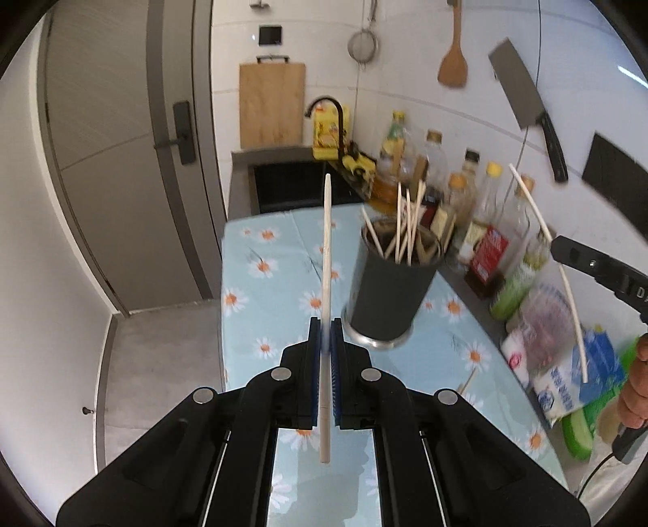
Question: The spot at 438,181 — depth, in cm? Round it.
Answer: Depth: 49 cm.

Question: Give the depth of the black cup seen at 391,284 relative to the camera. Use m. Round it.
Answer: About 0.27 m from the camera.

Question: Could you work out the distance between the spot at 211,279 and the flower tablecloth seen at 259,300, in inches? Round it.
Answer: They're about 42 in apart.

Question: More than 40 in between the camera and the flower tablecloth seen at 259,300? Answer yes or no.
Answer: No.

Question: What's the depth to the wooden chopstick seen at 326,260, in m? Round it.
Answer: 0.15 m or so.

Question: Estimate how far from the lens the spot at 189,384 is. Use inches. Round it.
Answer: Roughly 41 in.

